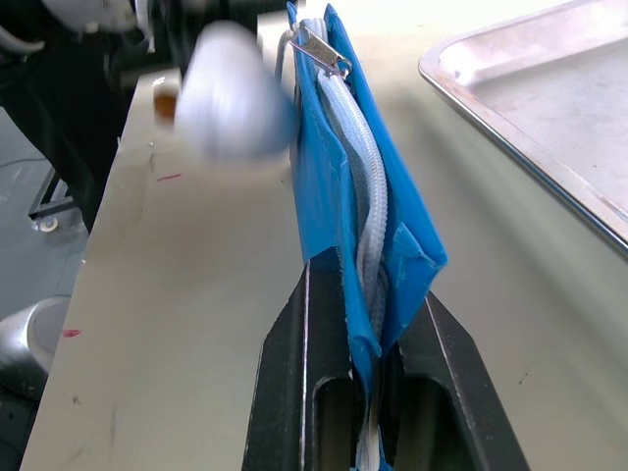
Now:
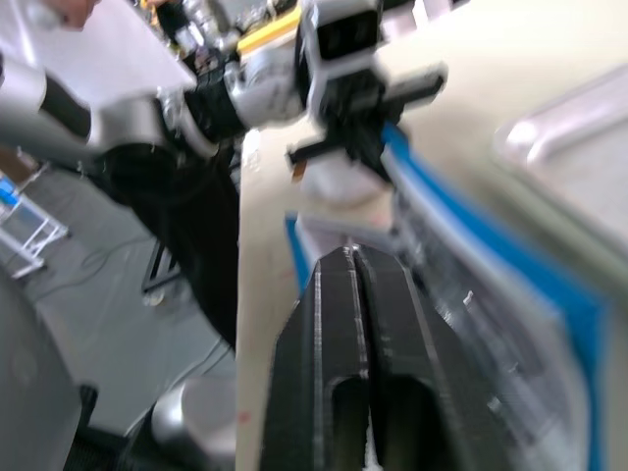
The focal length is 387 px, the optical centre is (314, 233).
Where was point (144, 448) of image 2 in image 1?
out of view
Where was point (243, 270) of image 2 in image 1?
[115, 170]
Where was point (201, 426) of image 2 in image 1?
[52, 354]
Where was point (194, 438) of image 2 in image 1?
[40, 367]
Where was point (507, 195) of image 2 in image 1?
[429, 117]
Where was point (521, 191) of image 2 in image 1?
[444, 115]
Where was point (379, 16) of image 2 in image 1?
out of view
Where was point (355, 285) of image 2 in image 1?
on the gripper
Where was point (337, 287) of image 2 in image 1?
on the gripper
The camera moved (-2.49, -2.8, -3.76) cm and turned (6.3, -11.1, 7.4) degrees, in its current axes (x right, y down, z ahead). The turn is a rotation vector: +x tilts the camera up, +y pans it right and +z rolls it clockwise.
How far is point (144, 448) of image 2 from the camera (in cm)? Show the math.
In image 1: out of view, so can't triangulate
Depth by eye ≈ 34.6 cm
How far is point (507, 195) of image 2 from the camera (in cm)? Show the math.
In image 1: (429, 117)
Lens distortion: small
Corrected for the turn = (429, 117) rotated by (-6.3, 11.1, -7.4) degrees = (497, 136)
Parallax in y = 136 − 195 = -59 px
Pixels from centre = 136 − 233 = -97 px
Depth = (focal length × move down − pixels from centre × move ahead) / parallax = (387 × (-2.8) − (-97) × (-3.76)) / (-59) = (-1083.6 − 364.72) / (-59) = -1448.32 / (-59) = 24.5 cm
